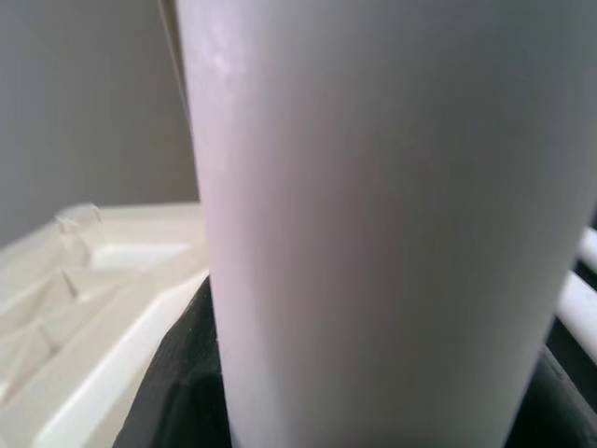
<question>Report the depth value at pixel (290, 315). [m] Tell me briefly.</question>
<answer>Its depth is about 0.054 m.</answer>
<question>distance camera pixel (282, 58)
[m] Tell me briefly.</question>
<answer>Around 0.043 m.</answer>
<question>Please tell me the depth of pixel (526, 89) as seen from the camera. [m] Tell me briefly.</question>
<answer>I'd estimate 0.042 m.</answer>
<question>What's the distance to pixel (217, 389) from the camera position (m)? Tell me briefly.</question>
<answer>Around 0.061 m.</answer>
